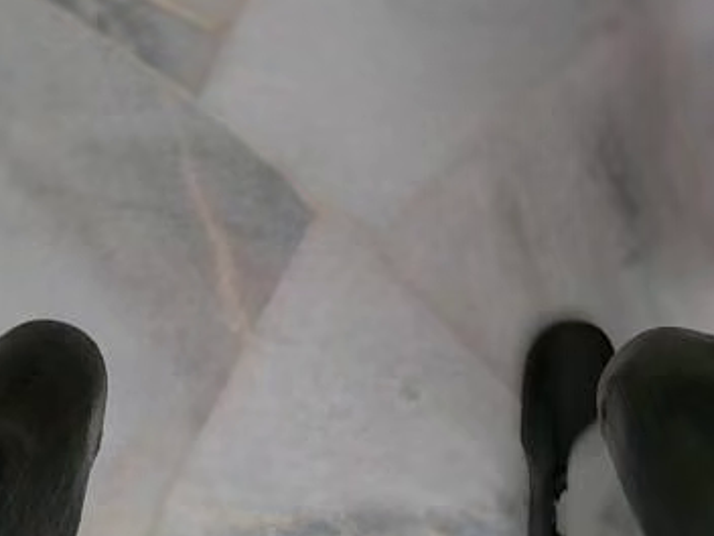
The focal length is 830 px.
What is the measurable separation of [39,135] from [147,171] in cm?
9.5

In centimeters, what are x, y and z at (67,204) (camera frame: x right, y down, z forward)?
(-23.5, -5.1, 65.0)

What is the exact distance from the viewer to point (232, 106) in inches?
25.60

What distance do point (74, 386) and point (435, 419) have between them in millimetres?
559

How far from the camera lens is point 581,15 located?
64.7cm

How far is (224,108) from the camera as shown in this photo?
0.65 metres

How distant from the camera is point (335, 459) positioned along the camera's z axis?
2.070 ft

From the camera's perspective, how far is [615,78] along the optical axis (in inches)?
25.32

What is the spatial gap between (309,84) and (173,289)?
192 millimetres

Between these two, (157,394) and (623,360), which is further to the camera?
(157,394)

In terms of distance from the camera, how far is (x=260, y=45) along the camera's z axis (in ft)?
2.14

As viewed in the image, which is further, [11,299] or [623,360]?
[11,299]

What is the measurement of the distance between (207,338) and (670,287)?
0.35 metres

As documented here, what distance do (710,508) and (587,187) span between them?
58.2 cm

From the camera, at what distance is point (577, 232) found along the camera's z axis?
637 millimetres

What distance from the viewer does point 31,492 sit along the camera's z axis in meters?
0.07

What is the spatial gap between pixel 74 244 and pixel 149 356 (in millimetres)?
109

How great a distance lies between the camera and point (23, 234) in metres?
0.65

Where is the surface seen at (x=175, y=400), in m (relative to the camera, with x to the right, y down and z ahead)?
(-0.147, 0.106, 0.637)

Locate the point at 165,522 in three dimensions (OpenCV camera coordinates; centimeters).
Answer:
(-15.6, 20.4, 63.2)

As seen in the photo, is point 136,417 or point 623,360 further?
point 136,417
